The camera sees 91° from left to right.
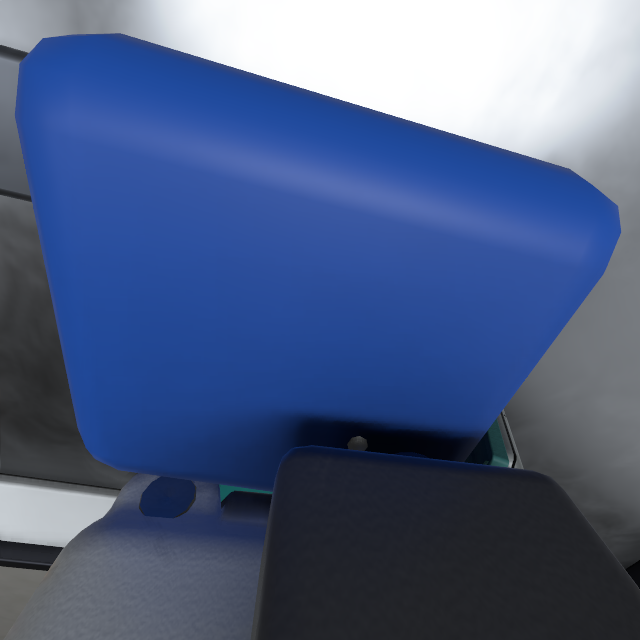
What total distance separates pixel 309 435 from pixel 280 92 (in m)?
0.04

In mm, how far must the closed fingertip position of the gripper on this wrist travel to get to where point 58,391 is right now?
197

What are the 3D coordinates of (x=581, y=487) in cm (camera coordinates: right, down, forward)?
(22.7, 14.5, 27.2)

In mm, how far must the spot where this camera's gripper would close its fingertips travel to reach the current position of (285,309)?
119

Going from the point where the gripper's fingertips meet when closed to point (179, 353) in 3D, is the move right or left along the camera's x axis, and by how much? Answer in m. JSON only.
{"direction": "left", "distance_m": 0.017}

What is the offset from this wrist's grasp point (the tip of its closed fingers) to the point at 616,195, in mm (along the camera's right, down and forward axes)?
(143, -69, 3)

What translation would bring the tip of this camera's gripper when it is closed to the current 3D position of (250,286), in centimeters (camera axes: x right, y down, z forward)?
(-0.8, -1.1, -12.0)

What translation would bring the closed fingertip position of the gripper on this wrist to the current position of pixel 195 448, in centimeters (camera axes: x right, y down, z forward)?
(-1.8, 0.9, -10.8)

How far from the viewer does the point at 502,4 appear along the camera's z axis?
0.390 ft

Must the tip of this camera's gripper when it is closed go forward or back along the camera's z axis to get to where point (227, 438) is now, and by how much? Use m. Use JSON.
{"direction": "back", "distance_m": 0.109}

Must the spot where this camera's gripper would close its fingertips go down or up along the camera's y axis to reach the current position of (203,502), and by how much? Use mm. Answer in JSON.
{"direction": "down", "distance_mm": 20}

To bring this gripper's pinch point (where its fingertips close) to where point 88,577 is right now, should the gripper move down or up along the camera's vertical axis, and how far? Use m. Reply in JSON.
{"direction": "down", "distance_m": 0.022}

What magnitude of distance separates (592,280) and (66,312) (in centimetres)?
5.3

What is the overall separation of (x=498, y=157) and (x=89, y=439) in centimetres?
5.8

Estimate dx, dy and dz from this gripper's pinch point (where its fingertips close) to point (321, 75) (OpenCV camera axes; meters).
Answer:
(-0.001, -0.109, -0.020)

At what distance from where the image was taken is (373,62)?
127 millimetres

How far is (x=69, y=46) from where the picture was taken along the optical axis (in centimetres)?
2.4

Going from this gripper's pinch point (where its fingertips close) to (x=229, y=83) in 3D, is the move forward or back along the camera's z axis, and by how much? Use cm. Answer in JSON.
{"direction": "back", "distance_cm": 12.5}

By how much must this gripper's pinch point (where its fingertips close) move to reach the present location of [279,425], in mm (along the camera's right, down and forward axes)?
(-7, 5, -110)

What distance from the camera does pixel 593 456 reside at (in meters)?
0.25
